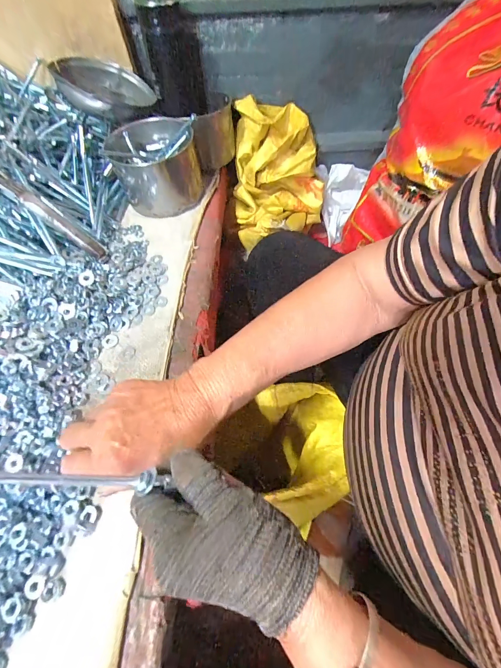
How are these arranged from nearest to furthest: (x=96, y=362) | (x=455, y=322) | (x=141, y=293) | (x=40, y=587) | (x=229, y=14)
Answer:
(x=455, y=322) < (x=40, y=587) < (x=96, y=362) < (x=141, y=293) < (x=229, y=14)

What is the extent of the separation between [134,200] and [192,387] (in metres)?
0.376

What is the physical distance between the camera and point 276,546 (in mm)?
195

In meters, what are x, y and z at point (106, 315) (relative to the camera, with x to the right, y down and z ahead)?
(-0.179, -0.025, 0.395)

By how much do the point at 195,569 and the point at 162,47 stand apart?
2.010 feet

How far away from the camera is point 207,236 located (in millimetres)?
471

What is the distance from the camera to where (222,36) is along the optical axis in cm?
48.0

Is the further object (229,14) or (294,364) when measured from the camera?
(229,14)

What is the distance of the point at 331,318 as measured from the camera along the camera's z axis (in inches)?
12.03

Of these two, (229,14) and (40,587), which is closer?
(40,587)

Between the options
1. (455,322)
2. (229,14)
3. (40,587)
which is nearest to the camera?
(455,322)

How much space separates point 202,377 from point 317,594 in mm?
169

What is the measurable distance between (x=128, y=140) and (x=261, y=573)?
564 millimetres

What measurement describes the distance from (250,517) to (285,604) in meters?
0.048

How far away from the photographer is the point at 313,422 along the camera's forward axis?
48.2 centimetres

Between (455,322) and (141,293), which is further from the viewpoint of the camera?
(141,293)

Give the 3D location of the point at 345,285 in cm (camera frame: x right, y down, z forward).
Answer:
(9.5, -5.0, 30.9)

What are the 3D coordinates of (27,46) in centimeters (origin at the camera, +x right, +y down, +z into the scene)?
(-34.8, -45.2, 47.8)

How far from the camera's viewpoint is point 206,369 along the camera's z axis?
0.941 feet

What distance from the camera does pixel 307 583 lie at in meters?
0.193

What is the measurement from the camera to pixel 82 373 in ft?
1.179

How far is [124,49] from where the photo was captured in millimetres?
476

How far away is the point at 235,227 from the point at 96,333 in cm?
34.1
